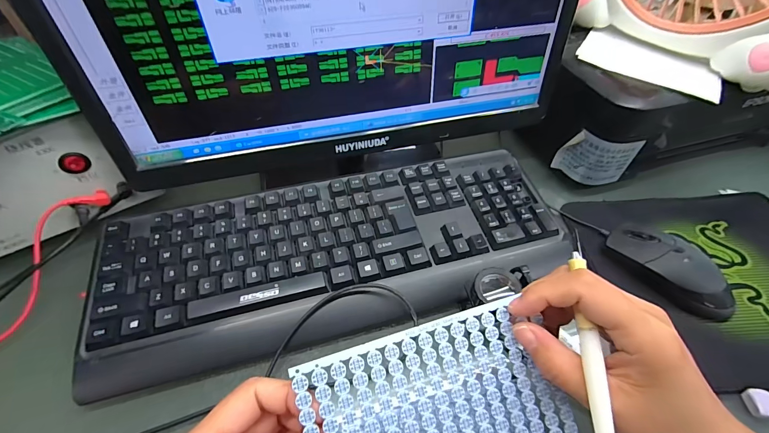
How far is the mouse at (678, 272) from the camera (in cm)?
32.7
